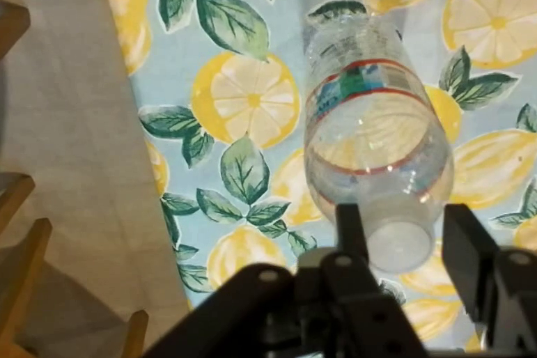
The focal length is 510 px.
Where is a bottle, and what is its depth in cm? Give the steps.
Position in the image: (376, 145)
Edges: (304, 143), (448, 143)
Span in the image = 448 - 304 = 144 px
True span ~ 5.9 cm
Distance = focal length * true span / span in the image = 510 * 5.9 / 144 = 20.9 cm
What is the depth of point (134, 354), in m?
1.437
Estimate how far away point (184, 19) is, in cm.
32.1
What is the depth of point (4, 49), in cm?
97.5
